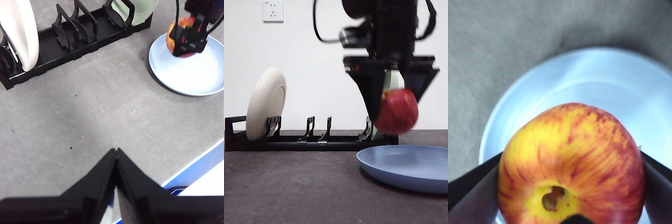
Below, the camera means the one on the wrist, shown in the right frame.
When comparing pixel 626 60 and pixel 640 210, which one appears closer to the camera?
pixel 640 210

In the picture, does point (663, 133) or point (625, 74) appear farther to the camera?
point (663, 133)

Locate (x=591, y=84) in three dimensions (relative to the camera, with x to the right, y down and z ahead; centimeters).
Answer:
(2.9, -2.6, 20.9)

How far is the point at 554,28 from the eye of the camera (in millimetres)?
202

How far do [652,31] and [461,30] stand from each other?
16.7 centimetres

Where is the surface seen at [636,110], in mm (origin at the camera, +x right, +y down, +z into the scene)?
(74, -1, 219)

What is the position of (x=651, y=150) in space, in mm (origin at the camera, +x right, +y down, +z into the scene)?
(92, 39, 227)

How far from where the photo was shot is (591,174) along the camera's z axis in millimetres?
84

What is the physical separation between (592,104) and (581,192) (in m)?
0.136

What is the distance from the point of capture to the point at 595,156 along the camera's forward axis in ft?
0.278

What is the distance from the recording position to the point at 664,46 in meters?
0.212

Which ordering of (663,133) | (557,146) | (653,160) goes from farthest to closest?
(663,133), (653,160), (557,146)

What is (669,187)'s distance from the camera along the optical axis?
0.291 feet

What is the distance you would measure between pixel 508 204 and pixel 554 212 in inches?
0.77

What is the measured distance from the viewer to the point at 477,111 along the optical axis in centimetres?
20.9

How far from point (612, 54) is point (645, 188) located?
117 mm

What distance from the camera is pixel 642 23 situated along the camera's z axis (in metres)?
0.207

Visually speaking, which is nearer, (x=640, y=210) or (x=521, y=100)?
(x=640, y=210)

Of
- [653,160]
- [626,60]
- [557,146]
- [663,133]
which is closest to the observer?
[557,146]

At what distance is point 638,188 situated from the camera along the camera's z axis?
90 millimetres

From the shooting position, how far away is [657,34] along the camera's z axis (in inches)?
8.24

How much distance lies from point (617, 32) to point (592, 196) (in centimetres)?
16.5

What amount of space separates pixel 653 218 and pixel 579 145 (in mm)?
58
